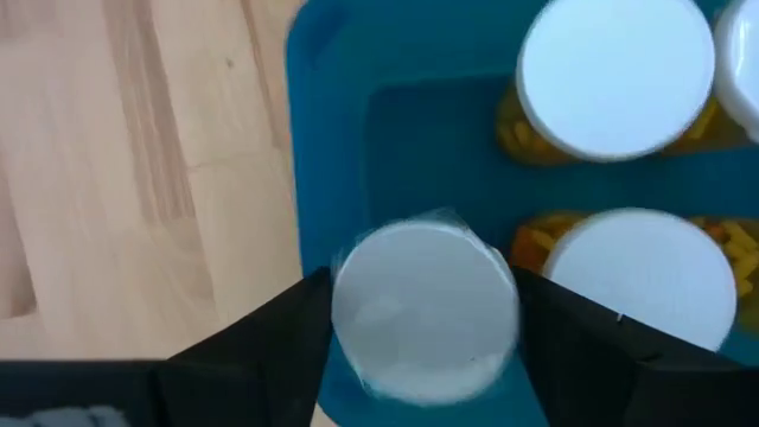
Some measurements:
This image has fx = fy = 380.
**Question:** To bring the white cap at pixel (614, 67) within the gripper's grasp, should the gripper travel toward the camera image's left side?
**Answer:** No

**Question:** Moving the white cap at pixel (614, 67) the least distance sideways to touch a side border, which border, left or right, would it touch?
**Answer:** Right

